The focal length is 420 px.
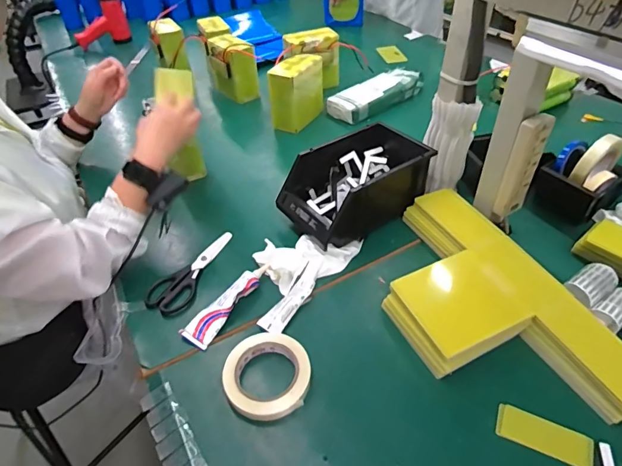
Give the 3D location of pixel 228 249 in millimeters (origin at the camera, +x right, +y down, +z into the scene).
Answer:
(-147, 30, 738)

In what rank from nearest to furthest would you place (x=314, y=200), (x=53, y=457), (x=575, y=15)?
(x=575, y=15) < (x=314, y=200) < (x=53, y=457)

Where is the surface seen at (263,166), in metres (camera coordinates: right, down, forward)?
(-0.113, -0.160, 0.994)

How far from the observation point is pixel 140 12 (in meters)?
1.745

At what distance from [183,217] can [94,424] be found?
600mm

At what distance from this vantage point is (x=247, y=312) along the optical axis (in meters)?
0.631

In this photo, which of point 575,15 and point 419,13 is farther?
point 419,13

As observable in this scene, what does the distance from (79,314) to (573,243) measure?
0.888 metres

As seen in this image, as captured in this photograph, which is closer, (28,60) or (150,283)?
(150,283)

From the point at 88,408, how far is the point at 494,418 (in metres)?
0.921

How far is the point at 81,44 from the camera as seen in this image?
153.2 centimetres

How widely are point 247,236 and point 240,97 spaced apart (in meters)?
0.574

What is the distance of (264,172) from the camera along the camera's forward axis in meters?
0.966

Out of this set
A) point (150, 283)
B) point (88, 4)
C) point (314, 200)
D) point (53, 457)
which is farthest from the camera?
point (88, 4)

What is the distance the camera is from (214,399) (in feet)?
1.754

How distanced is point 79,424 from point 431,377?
87.4 cm

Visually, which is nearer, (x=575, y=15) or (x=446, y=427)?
(x=575, y=15)

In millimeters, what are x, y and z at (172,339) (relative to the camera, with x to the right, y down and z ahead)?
(-202, 155, 607)

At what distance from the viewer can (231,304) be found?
618 mm

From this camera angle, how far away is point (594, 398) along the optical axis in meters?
0.510

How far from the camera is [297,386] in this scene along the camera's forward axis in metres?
0.529

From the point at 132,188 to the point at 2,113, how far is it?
30.8cm

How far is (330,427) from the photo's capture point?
519 millimetres
